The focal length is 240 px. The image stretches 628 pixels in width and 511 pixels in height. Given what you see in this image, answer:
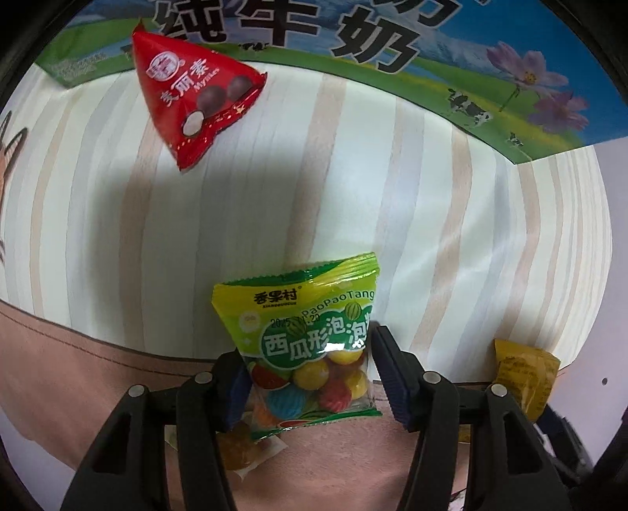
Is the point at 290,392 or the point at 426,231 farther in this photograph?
the point at 426,231

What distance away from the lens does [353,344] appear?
3.57 inches

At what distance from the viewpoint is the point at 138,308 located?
9.2cm

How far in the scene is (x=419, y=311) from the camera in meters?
0.116

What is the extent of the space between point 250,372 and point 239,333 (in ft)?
0.052

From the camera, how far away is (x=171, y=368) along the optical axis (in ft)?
0.331

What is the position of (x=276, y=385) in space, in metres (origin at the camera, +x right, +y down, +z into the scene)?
(-0.015, 0.046, 0.083)

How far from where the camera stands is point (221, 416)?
60 mm

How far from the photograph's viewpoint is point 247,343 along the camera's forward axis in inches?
3.25

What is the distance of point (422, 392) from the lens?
6.6 centimetres

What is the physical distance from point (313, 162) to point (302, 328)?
0.219ft

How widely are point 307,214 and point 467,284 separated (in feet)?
0.318

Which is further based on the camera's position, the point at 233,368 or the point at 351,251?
the point at 351,251

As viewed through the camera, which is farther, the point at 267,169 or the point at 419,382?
the point at 267,169

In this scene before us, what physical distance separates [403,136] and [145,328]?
15.6 centimetres

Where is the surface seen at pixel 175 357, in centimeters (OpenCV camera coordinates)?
(-7.1, 4.6, 10.1)

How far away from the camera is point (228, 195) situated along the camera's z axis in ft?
0.301

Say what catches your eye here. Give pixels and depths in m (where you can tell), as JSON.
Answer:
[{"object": "red triangular chocolate packet", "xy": [192, 102], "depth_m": 0.069}, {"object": "blue milk carton box", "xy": [353, 35]}, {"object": "small wrapped yellow candy", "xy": [235, 456]}, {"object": "green bubble-gum candy bag", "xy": [309, 334], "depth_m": 0.086}]
